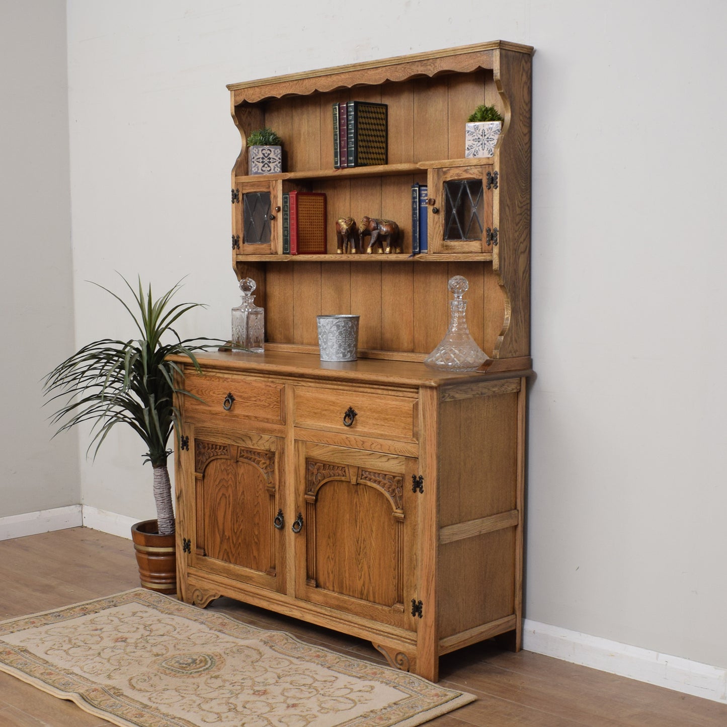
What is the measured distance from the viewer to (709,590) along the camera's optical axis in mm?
2807

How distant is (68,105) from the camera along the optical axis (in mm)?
4828

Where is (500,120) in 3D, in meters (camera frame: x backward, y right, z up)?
(-3.03, 0.44, 0.77)

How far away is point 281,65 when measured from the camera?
387cm

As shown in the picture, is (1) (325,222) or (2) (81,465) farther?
(2) (81,465)

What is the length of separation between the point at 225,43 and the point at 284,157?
697 millimetres

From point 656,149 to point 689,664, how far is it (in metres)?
1.54

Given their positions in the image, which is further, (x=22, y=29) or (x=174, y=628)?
(x=22, y=29)

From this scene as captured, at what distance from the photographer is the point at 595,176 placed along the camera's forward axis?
9.71ft

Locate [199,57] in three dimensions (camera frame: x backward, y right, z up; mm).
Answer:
(-4191, -722, 1346)

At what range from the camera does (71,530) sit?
485 cm

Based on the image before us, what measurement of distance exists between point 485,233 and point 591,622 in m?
1.30

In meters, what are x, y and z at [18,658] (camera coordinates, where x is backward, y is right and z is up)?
(-3.10, -1.12, -0.96)

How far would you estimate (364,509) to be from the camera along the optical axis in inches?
120

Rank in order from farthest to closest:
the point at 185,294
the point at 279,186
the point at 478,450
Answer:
the point at 185,294 > the point at 279,186 > the point at 478,450

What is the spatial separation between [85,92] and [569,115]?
2.73m

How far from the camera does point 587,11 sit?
116 inches

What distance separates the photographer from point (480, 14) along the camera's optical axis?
10.5 feet

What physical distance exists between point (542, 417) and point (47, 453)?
278 cm

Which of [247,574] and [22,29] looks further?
[22,29]

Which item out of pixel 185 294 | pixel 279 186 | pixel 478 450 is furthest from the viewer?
pixel 185 294

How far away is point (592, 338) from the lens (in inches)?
119

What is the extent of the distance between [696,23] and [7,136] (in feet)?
10.7
